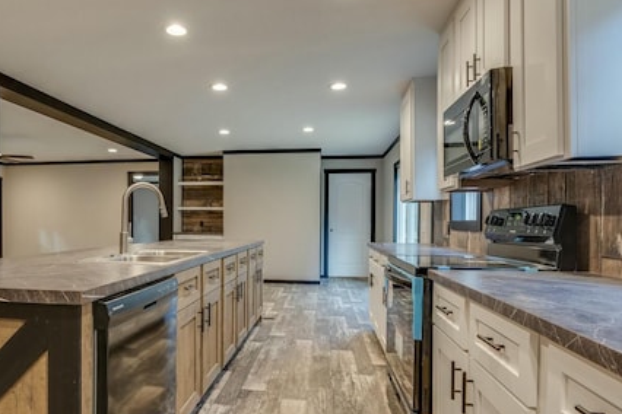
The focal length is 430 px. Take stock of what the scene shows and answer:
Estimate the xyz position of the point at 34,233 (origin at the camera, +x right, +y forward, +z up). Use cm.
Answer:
(-609, 853, -59)

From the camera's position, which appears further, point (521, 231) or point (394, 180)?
point (394, 180)

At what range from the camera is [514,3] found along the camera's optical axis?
1.94 metres

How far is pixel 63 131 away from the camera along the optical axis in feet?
19.2

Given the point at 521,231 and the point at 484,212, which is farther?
the point at 484,212

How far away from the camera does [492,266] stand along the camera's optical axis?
82.0 inches

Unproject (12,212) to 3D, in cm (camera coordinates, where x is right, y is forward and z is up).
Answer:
(-663, 856, -10)

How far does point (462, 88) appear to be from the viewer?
2646mm

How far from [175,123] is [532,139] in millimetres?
4592

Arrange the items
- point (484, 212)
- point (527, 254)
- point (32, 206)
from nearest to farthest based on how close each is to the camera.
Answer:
point (527, 254) → point (484, 212) → point (32, 206)

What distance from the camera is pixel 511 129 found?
1.94 m

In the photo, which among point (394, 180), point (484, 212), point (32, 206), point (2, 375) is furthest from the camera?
point (32, 206)

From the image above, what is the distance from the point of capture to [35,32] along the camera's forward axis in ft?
8.87

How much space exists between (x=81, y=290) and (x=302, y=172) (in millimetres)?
6439

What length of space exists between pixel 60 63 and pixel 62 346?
298cm

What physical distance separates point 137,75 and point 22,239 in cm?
711

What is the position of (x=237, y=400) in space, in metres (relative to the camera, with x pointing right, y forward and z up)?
(-0.47, 2.58, -1.22)

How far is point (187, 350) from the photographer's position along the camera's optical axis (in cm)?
214

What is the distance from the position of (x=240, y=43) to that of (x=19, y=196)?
814 centimetres

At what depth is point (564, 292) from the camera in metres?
1.38

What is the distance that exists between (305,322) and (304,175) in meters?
3.38

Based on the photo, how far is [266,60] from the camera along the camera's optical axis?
11.3ft

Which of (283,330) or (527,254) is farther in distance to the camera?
(283,330)
